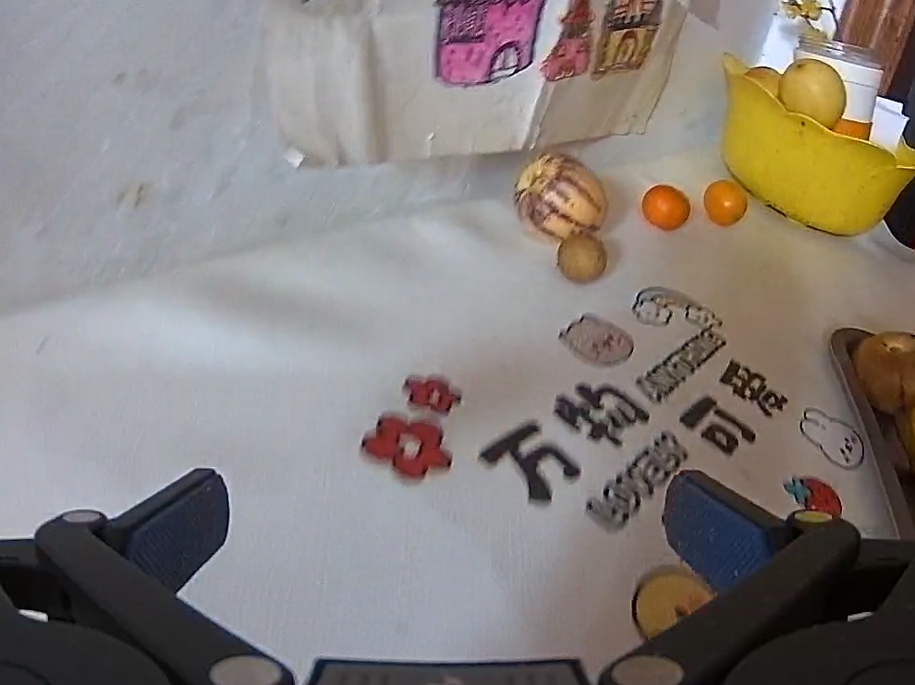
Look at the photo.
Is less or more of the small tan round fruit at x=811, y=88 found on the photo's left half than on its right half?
Less.
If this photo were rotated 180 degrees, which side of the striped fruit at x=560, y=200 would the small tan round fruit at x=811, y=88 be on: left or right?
Left.
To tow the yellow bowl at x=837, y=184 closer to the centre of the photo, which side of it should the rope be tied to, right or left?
Left.
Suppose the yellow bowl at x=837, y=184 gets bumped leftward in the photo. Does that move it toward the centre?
Yes.
